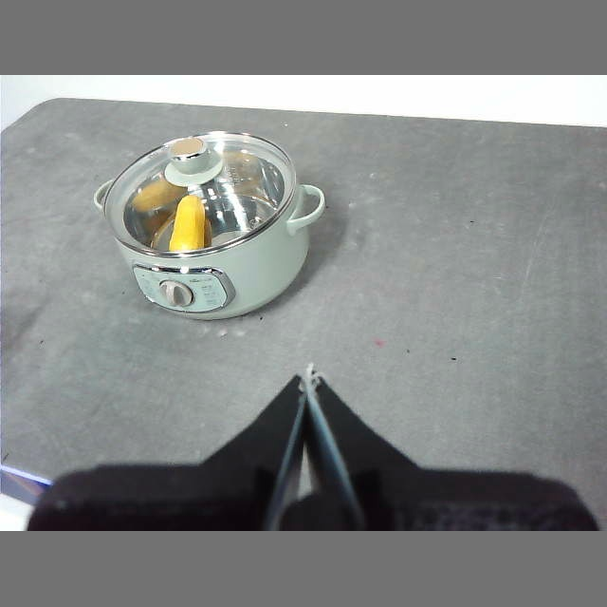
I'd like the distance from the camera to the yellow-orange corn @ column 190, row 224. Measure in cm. 56.3 cm.
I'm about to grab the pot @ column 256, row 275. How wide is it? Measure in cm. 22.2 cm.
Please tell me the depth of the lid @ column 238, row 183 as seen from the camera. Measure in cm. 59.5 cm.
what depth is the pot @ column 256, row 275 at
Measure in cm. 50.9 cm.
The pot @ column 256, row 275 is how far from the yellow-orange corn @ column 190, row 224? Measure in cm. 13.0 cm.
